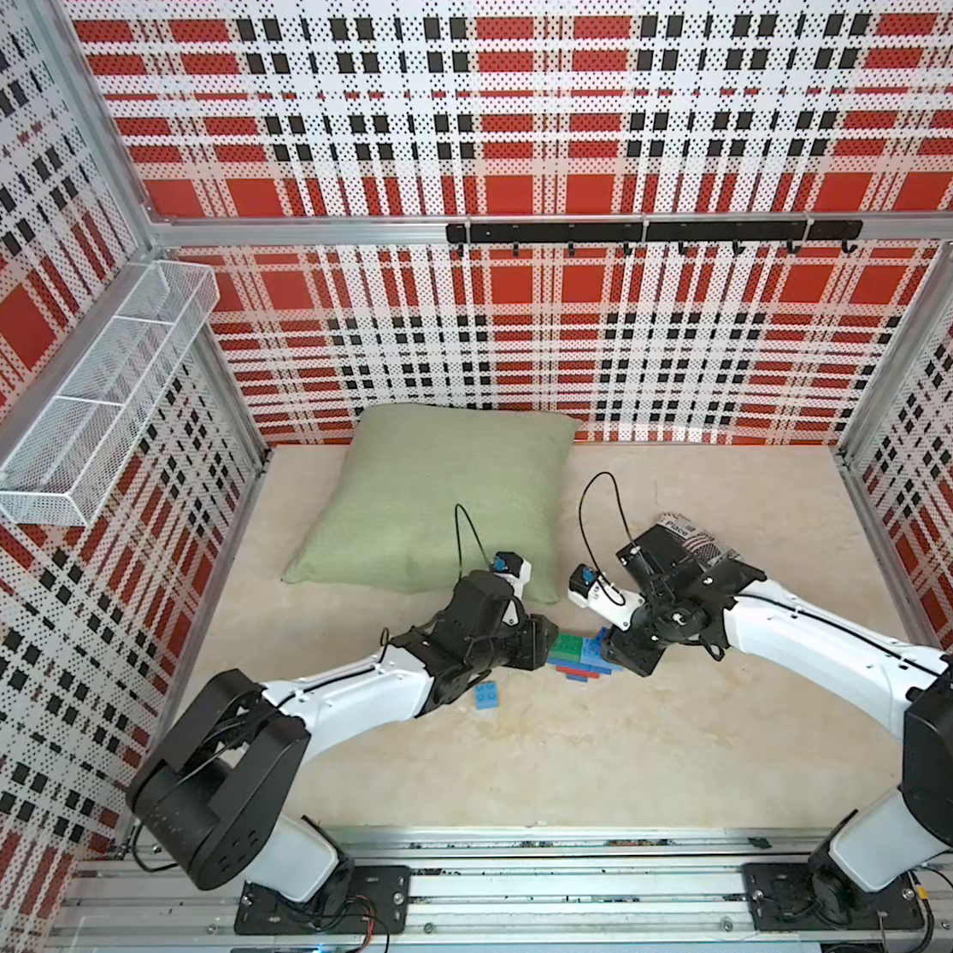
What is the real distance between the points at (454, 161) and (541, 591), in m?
0.613
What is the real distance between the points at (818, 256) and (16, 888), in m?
1.331
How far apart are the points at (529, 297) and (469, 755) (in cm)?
71.8
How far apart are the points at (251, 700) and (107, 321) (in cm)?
58.9
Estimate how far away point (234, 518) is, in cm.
119.5
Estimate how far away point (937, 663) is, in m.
0.479
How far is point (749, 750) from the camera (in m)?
0.870
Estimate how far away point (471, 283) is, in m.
1.014
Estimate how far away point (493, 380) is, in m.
1.175
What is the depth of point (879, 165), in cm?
87.0
